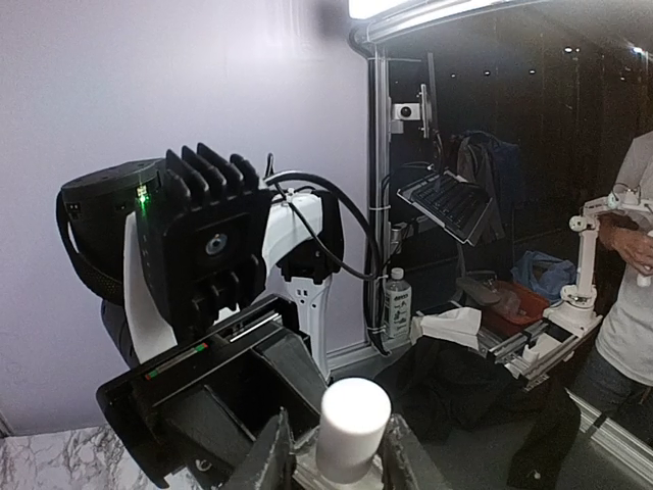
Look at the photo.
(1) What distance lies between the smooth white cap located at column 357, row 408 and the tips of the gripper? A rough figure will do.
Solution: About 3 centimetres straight-line.
